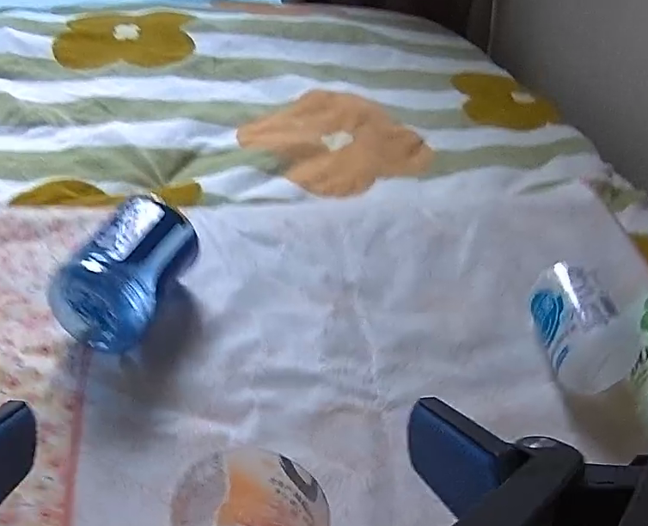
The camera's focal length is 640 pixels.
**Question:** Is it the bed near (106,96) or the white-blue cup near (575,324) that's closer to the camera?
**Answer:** white-blue cup

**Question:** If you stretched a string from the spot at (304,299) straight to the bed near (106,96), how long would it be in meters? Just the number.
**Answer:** 0.668

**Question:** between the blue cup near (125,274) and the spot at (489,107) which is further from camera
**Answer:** spot at (489,107)

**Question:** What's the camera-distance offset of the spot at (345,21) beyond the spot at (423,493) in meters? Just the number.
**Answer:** 0.923

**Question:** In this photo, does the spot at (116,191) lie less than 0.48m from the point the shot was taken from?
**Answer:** No.

